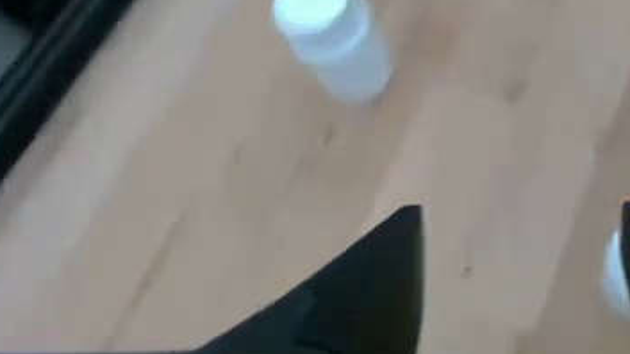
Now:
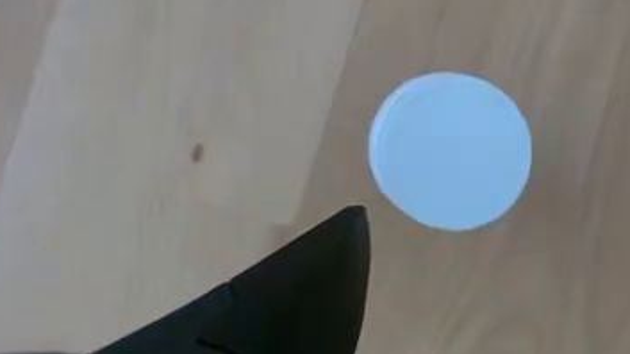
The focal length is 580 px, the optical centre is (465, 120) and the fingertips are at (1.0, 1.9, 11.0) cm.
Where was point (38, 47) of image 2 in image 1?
[379, 186]
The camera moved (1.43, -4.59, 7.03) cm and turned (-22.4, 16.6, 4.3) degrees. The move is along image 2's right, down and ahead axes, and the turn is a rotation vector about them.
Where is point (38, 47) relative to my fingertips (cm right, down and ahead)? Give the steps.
Match in image 1: (379, 186)
Lens distortion: small
Corrected for the turn = (379, 186) rotated by (22.4, -16.6, -4.3) degrees = (183, -37)
Disparity in x = 183 - 38 = 145 px
Pixels from centre = 183 - 465 = -282 px
Depth = (focal length * move right - pixels from centre * move ahead) / disparity = (580 * 1.43 - (-282) * 7.03) / 145 = (829.4 - (-1982.46)) / 145 = 2811.86 / 145 = 19.4 cm
Right of the camera: about -14.5 cm
Down from the camera: about -2.5 cm
From the fingertips = (right, down, depth) - fingertips = (-14.5, -2.5, 19.4) - (1.0, 1.9, 11.0) = (-15.5, -4.4, 8.4) cm
If I closed now, would that point be between the fingertips? no
